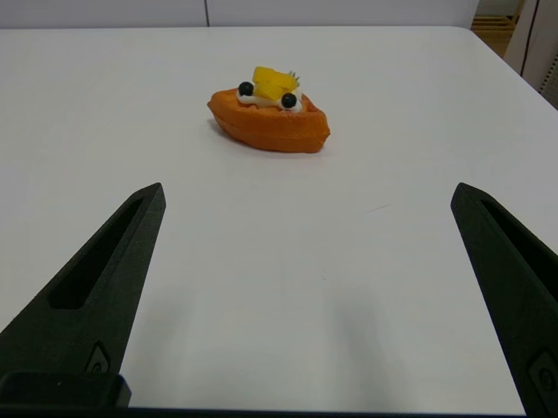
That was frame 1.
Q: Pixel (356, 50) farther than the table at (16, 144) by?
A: That's about 18.9 cm.
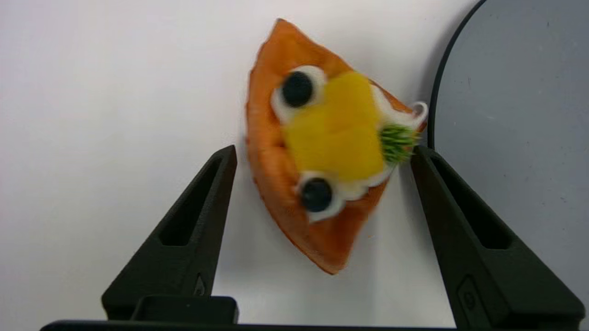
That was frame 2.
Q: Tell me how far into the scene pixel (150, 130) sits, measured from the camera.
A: 16.1 cm or so.
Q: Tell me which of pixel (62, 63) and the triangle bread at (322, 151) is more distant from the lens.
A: Pixel (62, 63) is deeper.
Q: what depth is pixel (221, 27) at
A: Close to 18.0 cm.
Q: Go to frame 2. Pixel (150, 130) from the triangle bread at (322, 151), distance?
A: approx 9.8 cm
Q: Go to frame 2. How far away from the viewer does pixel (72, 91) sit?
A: That's 15.6 cm.
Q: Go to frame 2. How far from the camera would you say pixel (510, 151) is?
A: Roughly 17.1 cm.
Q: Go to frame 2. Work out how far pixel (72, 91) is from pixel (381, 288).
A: Close to 20.2 cm.
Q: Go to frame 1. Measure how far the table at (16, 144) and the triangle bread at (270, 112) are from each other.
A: Around 23.2 cm, point to point.
